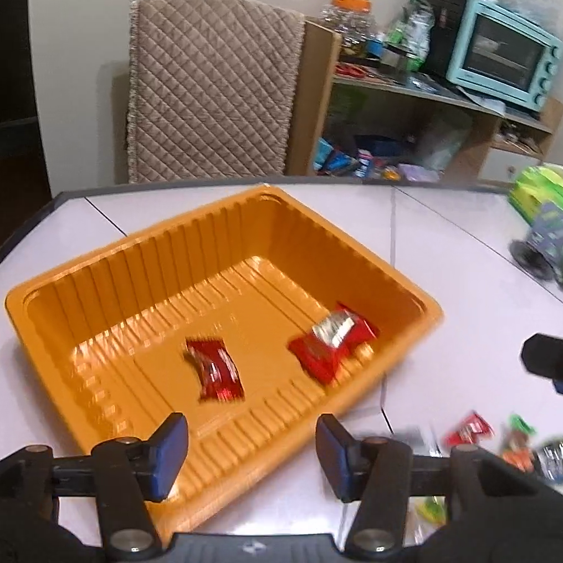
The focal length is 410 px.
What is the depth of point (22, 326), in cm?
25.2
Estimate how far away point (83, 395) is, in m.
0.287
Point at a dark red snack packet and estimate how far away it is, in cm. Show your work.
Location: (219, 377)
Endpoints: (197, 373), (233, 363)
Apparent span = √((233 − 197)² + (373 − 363)²) = 37 px
Actual span ≈ 2.8 cm
Depth = focal length × actual span / apparent span = 410 × 2.8 / 37 = 31.0 cm
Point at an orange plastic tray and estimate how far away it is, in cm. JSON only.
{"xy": [250, 269], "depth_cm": 41.0}
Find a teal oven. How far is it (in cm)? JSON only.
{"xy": [505, 56], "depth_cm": 91.7}
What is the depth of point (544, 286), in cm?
47.2
